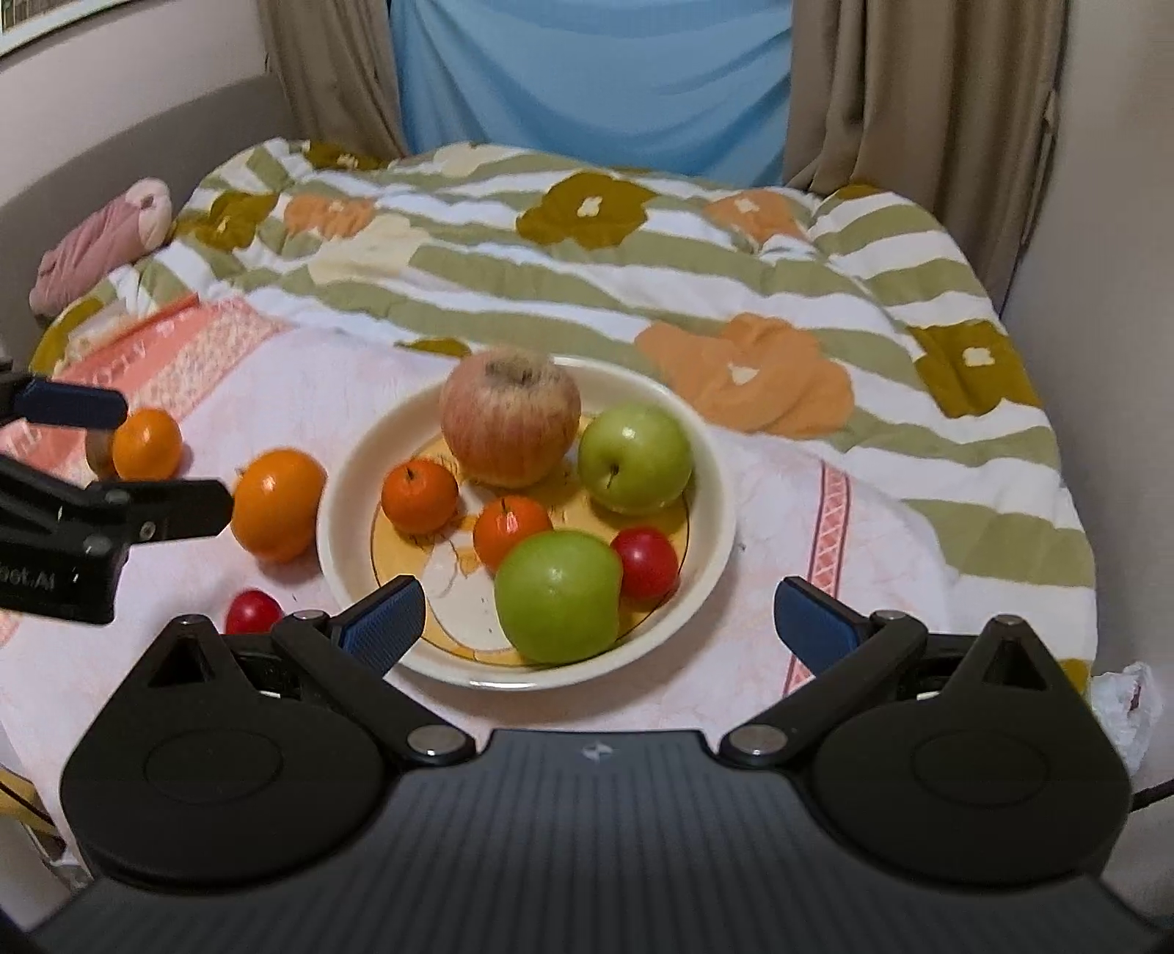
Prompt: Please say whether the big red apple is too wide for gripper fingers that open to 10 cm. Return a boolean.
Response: false

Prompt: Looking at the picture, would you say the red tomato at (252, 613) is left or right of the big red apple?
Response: left

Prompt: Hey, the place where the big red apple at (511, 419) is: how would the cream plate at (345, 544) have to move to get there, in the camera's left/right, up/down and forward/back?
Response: 8.2 cm to the right, 5.9 cm up, 0.3 cm forward

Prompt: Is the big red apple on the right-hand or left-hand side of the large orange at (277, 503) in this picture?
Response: right

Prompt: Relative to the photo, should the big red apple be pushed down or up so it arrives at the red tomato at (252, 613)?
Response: down

